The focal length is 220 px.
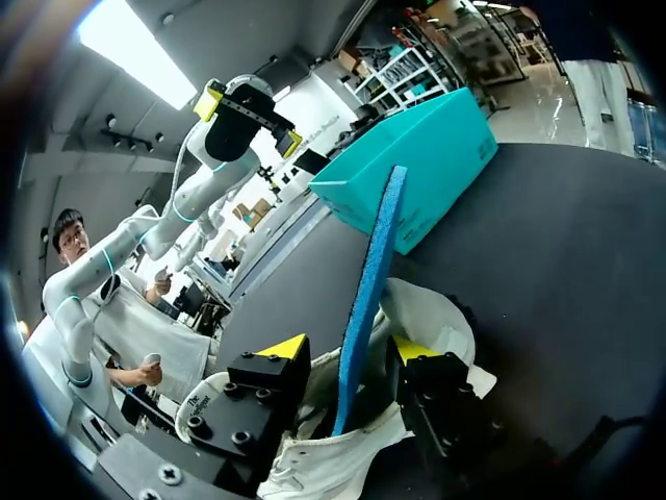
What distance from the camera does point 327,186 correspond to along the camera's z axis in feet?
1.204

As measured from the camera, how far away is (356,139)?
9.842 ft

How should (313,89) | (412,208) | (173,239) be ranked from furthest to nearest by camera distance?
(313,89) → (173,239) → (412,208)

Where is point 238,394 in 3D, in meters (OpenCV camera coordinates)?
(-0.041, 0.052, 0.062)

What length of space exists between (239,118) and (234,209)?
4333 millimetres

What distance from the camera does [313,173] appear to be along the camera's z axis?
1411 millimetres

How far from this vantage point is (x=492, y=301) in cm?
17.8

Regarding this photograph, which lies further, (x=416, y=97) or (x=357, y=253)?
(x=416, y=97)

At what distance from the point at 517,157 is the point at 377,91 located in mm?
4624

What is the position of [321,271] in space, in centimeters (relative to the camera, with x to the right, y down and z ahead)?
(-6.4, 3.3, 48.7)

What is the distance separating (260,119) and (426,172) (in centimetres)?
23.7

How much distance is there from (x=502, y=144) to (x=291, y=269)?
0.635 meters

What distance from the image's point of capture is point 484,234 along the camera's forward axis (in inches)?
9.33

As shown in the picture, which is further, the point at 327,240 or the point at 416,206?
the point at 327,240

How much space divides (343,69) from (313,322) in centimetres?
545.9

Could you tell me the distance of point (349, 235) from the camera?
0.515 metres

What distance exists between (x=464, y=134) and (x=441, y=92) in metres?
3.237

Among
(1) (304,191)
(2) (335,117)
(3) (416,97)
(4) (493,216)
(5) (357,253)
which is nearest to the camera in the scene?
(4) (493,216)

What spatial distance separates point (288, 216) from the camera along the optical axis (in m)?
1.407

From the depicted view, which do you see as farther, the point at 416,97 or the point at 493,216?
the point at 416,97

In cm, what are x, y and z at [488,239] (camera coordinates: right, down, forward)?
(16.9, -2.1, 22.8)

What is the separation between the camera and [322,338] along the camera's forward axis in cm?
32.5

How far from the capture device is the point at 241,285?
3.779ft
